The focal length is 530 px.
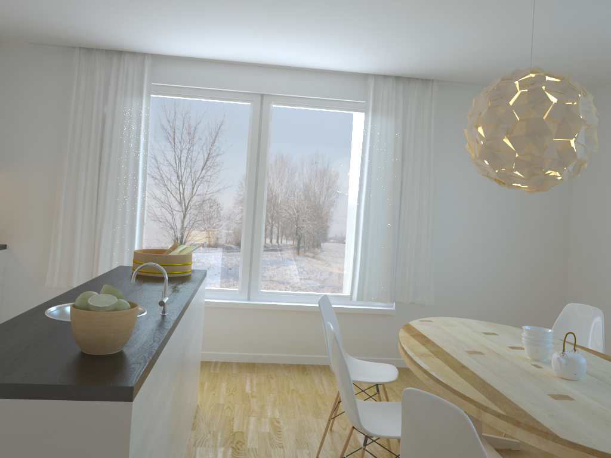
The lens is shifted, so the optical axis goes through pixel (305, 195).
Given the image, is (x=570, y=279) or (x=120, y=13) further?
(x=570, y=279)

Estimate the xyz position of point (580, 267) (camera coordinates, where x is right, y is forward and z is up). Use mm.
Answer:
(2576, 4951, -673)

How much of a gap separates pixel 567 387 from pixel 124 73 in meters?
4.08

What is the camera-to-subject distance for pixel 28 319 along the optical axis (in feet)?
6.59

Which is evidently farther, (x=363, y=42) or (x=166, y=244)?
(x=166, y=244)

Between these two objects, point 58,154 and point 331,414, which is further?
point 58,154

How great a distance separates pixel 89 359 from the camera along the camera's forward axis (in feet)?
5.17

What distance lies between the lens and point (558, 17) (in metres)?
3.24

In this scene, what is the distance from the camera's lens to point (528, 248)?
5100 mm

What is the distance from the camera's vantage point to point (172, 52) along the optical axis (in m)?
4.58

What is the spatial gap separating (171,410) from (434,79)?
3769mm

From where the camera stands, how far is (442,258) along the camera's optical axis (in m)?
5.01

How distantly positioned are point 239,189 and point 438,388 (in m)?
2.98

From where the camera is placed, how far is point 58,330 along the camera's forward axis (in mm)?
1883

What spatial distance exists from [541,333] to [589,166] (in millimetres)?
2813

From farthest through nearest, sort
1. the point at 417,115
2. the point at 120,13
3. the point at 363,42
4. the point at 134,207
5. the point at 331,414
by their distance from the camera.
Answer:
the point at 417,115 > the point at 134,207 > the point at 363,42 > the point at 120,13 > the point at 331,414

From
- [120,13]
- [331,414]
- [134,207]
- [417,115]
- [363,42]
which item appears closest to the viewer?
[331,414]

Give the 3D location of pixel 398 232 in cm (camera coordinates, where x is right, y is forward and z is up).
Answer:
(85, 486, -34)

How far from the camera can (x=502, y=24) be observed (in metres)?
3.42

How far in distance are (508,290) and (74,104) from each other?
171 inches

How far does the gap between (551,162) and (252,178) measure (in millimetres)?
2927

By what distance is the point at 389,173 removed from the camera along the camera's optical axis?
488 cm

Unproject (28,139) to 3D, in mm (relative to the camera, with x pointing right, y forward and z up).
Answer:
(-2425, 4621, 489)
